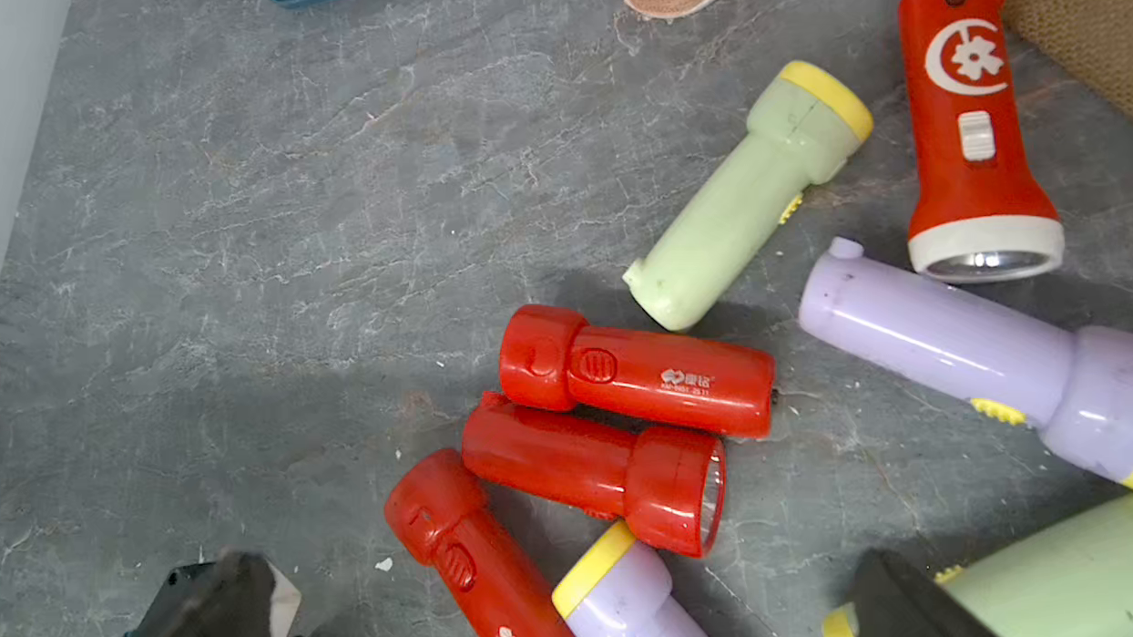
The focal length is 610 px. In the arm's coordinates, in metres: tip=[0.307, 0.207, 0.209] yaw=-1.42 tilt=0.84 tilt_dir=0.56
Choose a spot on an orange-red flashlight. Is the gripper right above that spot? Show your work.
Orange-red flashlight: pixel (974, 118)
Where the gripper would land: (750, 485)
Gap right in the picture ≈ 0.097 m
Gap up in the picture ≈ 0.128 m
Picture right, in the arm's axes = (cos(yaw), sin(yaw)) = (cos(-1.42), sin(-1.42)) = (0.150, -0.989)
Picture up, in the arm's axes = (-sin(yaw), cos(yaw)) = (0.989, 0.150)
Move = gap right · picture right + gap up · picture up = 0.097 · (0.150, -0.989) + 0.128 · (0.989, 0.150) = (0.141, -0.077) m
Target = tip + move = (0.307, 0.207) + (0.141, -0.077) = (0.448, 0.130) m
Length of the move = √(0.141² + (-0.077)²) = 0.161 m
Lined up (within 0.02 m)? 0.161 ≥ 0.02, so no
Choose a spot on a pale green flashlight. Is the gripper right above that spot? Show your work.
Pale green flashlight: pixel (750, 193)
Where the gripper would land: (750, 485)
Gap right in the picture ≈ 0.014 m
Gap up in the picture ≈ 0.112 m
Picture right, in the arm's axes = (cos(yaw), sin(yaw)) = (cos(-1.42), sin(-1.42)) = (0.150, -0.989)
Picture up, in the arm's axes = (-sin(yaw), cos(yaw)) = (0.989, 0.150)
Move = gap right · picture right + gap up · picture up = 0.014 · (0.150, -0.989) + 0.112 · (0.989, 0.150) = (0.113, 0.003) m
Target = tip + move = (0.307, 0.207) + (0.113, 0.003) = (0.420, 0.210) m
Length of the move = √(0.113² + 0.003²) = 0.113 m
Lined up (within 0.02 m)? 0.113 ≥ 0.02, so no
